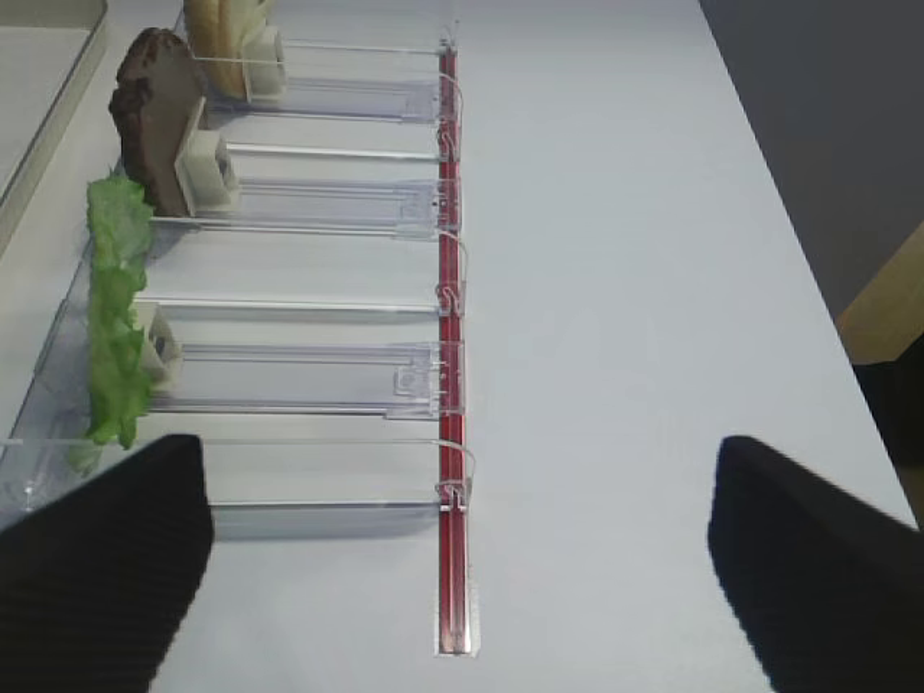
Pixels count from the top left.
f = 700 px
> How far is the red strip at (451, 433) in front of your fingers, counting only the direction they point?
17.5 centimetres.
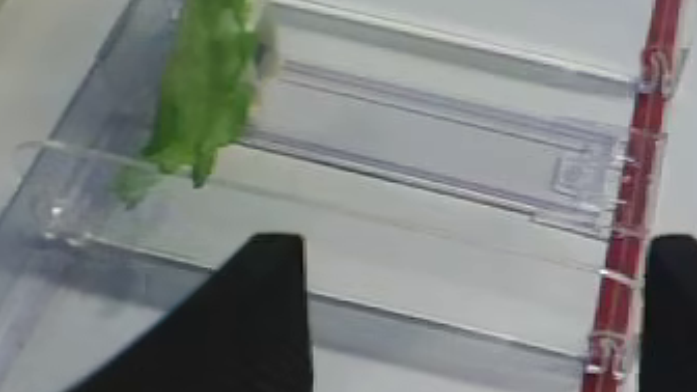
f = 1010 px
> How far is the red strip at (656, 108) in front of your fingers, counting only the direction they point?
21.9 centimetres.
